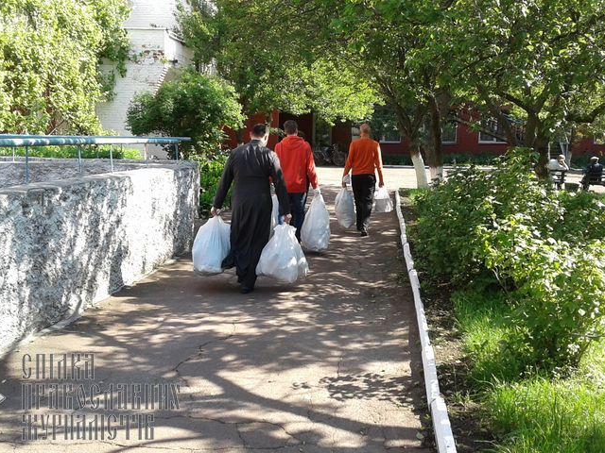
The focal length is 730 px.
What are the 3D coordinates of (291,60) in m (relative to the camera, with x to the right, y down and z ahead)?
(-0.24, -3.69, 16.28)

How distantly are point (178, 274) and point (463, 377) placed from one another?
4553 millimetres

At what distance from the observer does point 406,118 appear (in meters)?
18.4

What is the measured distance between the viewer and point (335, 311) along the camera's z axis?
724 cm

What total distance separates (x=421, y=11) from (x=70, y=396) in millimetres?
5767

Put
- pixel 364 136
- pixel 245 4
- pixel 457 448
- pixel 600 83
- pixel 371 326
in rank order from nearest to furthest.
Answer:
pixel 457 448
pixel 371 326
pixel 600 83
pixel 364 136
pixel 245 4

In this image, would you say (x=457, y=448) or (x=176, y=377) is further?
(x=176, y=377)

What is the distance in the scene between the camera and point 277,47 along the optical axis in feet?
47.6

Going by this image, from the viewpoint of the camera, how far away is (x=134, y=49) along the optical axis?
23292 mm

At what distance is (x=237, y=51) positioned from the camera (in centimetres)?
1527

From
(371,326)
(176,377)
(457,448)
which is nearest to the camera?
(457,448)

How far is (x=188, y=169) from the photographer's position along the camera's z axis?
10010mm

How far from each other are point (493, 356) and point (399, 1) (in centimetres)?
453

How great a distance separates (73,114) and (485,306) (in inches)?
616

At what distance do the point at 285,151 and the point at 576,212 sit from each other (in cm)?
413

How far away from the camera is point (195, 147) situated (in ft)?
53.6

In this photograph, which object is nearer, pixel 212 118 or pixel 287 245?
pixel 287 245

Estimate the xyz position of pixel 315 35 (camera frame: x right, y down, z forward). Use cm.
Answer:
(25, -370, 1415)

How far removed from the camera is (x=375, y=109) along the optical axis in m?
40.2

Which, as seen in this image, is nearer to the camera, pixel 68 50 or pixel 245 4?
pixel 245 4

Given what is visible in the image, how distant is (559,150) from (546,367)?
37.8 metres

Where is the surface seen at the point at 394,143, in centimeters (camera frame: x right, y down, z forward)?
(556, -499, 4421)

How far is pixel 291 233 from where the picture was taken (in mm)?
7988
